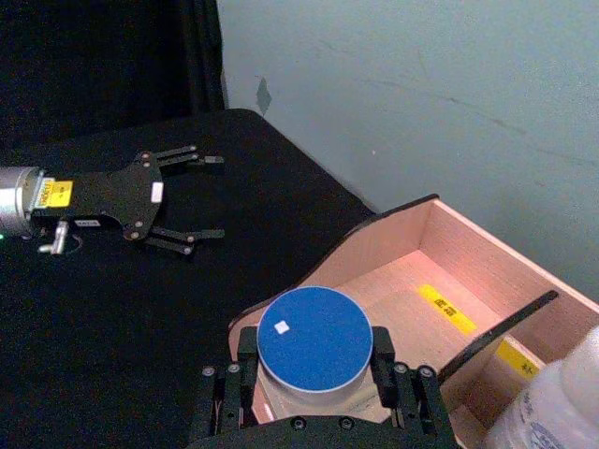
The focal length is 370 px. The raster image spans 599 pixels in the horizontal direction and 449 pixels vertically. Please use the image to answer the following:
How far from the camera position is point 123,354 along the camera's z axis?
0.338m

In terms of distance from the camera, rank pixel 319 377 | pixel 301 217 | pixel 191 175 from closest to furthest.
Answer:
pixel 319 377 → pixel 301 217 → pixel 191 175

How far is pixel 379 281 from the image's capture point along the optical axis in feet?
0.985

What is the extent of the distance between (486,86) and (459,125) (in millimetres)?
46

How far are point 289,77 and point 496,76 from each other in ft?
1.247

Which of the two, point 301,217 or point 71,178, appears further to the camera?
point 301,217

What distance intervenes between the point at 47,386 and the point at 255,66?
626mm

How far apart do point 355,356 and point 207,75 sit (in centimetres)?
85.1

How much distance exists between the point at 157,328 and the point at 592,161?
39.3cm

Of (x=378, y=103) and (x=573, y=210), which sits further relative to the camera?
(x=378, y=103)

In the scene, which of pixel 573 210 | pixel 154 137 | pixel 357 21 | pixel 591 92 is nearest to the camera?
pixel 591 92

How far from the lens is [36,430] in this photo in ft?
0.940

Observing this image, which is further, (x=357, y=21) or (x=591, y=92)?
(x=357, y=21)

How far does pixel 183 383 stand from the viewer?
31.8 cm

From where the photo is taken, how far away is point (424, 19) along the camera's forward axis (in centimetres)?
35.1

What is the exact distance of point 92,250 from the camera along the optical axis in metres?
0.447

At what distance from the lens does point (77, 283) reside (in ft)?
1.325

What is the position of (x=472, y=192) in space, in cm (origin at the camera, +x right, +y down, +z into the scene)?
(17.5, -3.2, 36.7)

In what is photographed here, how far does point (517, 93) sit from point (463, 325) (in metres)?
0.192

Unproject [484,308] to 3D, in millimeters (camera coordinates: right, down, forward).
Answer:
(142, 64, 279)

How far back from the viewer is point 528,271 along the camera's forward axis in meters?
0.241

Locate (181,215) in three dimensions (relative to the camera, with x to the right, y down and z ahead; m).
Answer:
(-0.158, -0.012, 0.503)

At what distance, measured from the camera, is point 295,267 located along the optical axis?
42.8 centimetres
